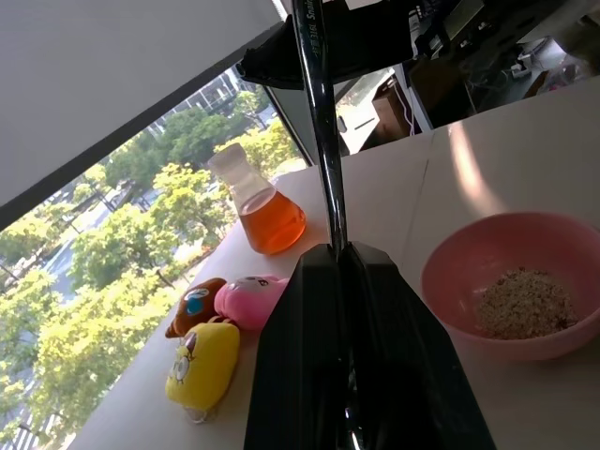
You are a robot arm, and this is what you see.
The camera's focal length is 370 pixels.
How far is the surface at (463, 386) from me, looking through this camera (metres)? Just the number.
0.058
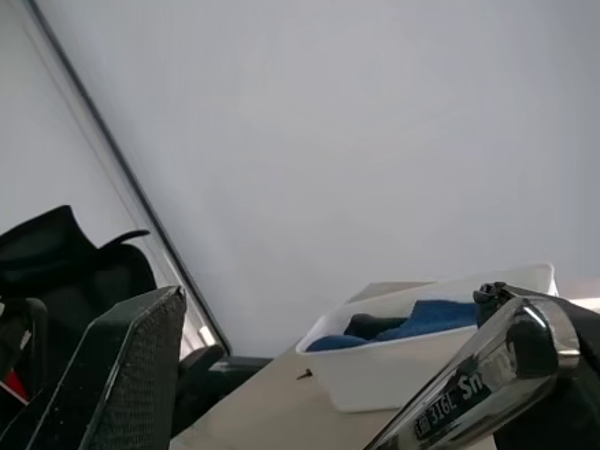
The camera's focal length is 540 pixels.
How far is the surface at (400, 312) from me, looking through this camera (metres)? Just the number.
0.579
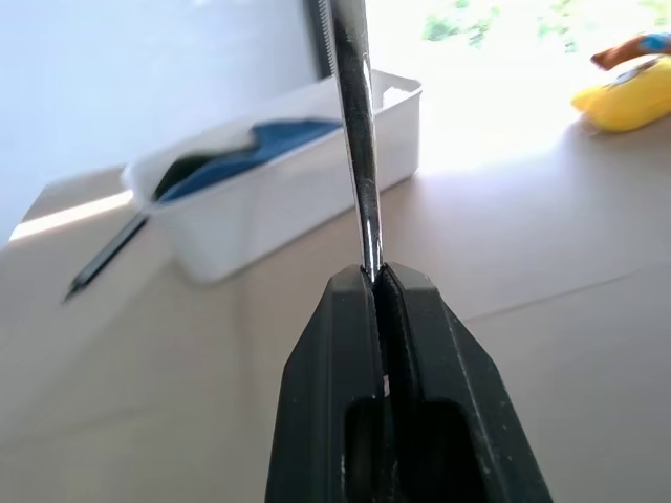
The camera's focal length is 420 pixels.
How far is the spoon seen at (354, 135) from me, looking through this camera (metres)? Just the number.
0.087
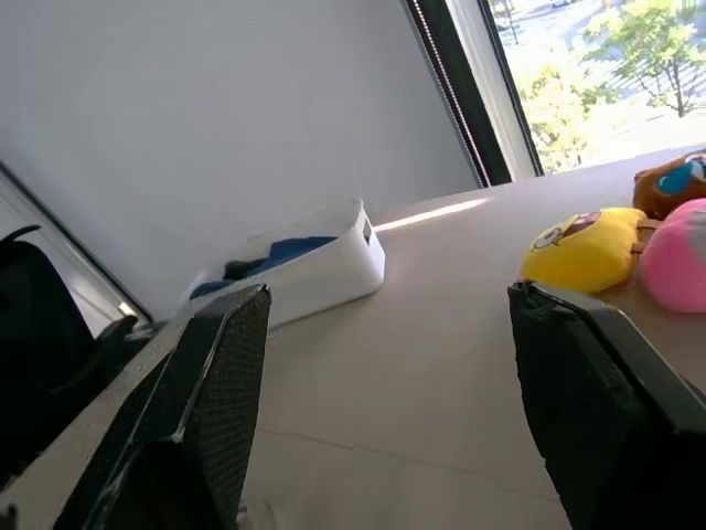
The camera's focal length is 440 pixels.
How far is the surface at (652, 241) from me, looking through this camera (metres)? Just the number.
0.297
